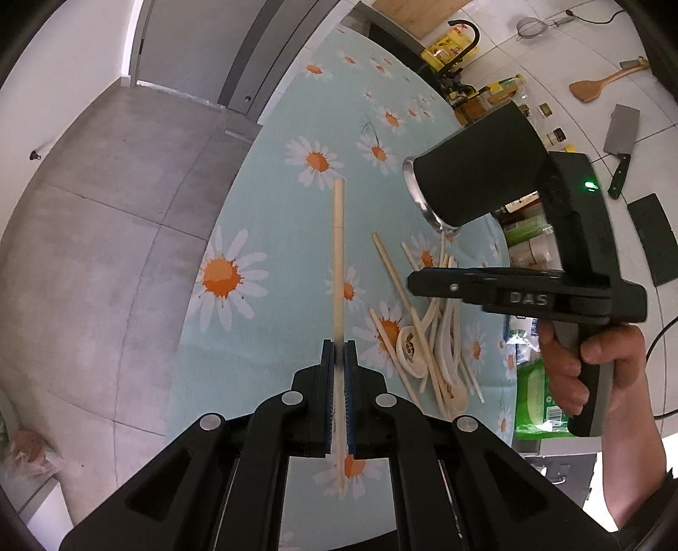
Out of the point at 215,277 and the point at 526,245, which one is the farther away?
The point at 526,245, by depth.
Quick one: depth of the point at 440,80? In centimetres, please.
69.4 cm, roughly.
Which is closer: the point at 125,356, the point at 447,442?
Should be the point at 447,442.
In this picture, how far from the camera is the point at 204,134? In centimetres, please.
105.0 cm or so.
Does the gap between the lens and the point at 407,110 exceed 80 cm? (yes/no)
No
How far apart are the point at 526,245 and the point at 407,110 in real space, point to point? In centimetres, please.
32.9 cm or so.
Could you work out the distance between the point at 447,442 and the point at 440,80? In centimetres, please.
Straight line: 106.7 cm.
